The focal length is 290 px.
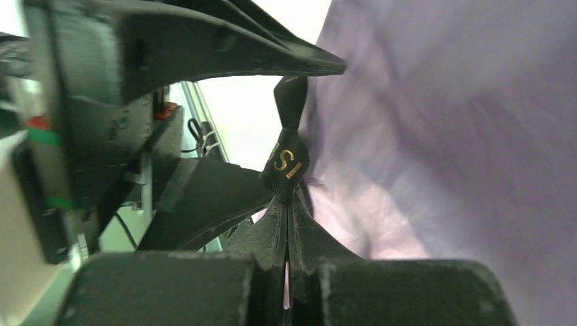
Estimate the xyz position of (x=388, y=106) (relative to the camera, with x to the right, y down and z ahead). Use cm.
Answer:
(5.1, -2.9, 15.3)

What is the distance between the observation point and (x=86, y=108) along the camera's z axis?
81mm

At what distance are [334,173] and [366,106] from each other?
0.168 ft

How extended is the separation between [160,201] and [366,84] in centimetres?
12.8

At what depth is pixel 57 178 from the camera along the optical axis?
0.084m

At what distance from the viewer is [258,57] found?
0.108 metres

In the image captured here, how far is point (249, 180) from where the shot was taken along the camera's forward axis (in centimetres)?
18.5

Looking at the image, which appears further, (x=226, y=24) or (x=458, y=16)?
(x=458, y=16)

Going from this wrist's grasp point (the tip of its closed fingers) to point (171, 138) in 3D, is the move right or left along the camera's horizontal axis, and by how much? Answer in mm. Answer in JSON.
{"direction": "left", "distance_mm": 64}

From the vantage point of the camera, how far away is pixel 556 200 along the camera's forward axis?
0.354 feet

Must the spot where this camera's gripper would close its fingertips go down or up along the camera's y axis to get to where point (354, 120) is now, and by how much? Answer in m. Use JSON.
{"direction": "up", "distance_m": 0.042}

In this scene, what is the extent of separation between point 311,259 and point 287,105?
13.0cm

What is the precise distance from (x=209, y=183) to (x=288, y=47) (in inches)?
3.71

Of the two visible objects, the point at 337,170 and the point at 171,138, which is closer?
the point at 171,138

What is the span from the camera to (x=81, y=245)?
0.348 feet

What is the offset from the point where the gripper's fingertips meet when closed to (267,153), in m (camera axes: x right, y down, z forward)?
(-0.025, -0.028, 0.189)

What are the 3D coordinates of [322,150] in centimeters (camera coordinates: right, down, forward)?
(2.1, -0.9, 19.9)

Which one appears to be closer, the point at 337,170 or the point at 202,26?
the point at 202,26

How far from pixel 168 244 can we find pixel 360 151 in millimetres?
115

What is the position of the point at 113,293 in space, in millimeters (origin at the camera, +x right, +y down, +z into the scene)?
(-19, 14, 30)

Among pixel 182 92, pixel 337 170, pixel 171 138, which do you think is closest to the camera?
pixel 171 138

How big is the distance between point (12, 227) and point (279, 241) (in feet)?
0.257

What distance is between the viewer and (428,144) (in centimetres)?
14.1

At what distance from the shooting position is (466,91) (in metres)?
0.121

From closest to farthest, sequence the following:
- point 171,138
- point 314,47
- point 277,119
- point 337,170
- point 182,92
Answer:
point 314,47 → point 171,138 → point 337,170 → point 277,119 → point 182,92

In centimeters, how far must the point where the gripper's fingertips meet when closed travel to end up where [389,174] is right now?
5.9

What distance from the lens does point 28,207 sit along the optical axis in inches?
3.39
